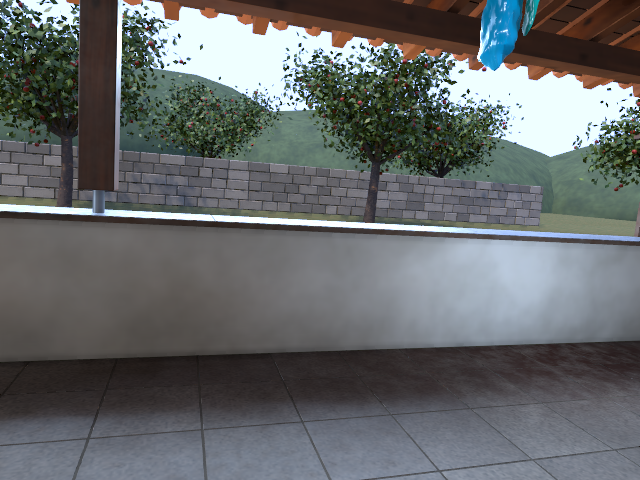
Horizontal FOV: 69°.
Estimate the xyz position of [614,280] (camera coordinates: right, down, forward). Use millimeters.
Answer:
(1745, 240, 2734)

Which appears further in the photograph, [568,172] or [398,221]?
[568,172]

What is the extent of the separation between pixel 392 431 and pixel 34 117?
33.541ft

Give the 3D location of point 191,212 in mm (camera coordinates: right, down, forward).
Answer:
(-2792, -597, 10023)

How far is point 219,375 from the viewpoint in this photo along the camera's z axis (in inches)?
75.12

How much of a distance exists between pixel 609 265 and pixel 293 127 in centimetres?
2815.7

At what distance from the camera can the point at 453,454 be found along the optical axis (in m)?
1.459

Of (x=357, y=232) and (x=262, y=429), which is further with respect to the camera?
(x=357, y=232)

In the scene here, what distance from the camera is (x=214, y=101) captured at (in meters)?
14.057

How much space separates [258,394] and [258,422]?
8.13 inches

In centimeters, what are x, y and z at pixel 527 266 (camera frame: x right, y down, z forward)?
(114.4, 14.6, 254.3)

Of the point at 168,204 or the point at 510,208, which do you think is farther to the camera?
the point at 510,208

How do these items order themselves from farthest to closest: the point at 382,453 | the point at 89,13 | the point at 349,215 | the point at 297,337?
1. the point at 349,215
2. the point at 297,337
3. the point at 89,13
4. the point at 382,453

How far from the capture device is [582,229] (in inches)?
584.45

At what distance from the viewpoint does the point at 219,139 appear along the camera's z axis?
13296mm

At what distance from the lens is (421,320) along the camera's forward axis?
7.879 feet

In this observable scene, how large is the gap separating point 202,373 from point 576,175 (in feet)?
118.058

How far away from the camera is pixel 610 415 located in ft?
5.947

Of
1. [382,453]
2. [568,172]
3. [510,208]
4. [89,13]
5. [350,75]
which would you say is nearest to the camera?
[382,453]

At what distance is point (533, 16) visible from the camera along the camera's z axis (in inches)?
71.64

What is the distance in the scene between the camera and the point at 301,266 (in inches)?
85.74

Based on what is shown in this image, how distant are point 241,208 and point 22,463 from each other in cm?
1084.6

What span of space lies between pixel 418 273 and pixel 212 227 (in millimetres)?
1054
